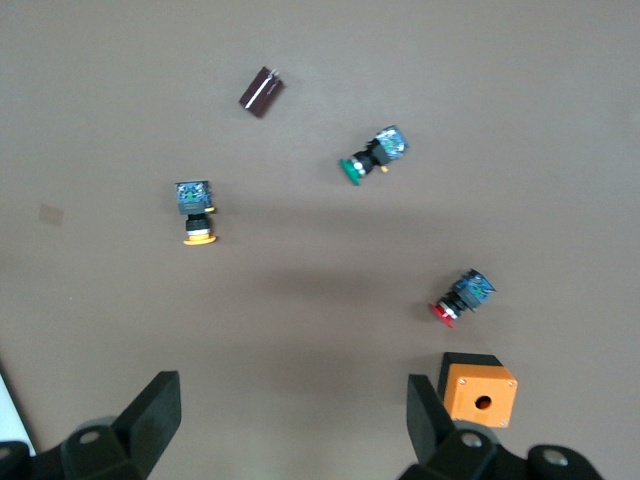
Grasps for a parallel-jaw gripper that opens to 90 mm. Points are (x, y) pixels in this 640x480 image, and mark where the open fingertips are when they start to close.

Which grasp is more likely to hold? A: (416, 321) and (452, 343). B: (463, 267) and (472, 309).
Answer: B

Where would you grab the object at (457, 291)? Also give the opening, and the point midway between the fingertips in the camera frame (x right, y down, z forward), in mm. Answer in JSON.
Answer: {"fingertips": [[437, 319], [485, 271]], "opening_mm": 90, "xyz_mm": [186, 73, 520]}

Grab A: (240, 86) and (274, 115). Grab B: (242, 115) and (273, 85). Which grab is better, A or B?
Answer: A

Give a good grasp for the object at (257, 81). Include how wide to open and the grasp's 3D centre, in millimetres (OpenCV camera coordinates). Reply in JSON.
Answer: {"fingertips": [[245, 80], [279, 107]], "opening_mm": 51, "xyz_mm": [-72, -176, 461]}

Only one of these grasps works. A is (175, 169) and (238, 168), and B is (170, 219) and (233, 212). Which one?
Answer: B

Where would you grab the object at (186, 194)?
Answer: [[177, 211], [222, 208]]

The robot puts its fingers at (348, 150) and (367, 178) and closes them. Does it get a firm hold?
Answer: Yes

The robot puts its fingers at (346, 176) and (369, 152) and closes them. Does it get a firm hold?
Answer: No

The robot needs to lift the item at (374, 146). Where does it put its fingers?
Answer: [[360, 137], [387, 177]]

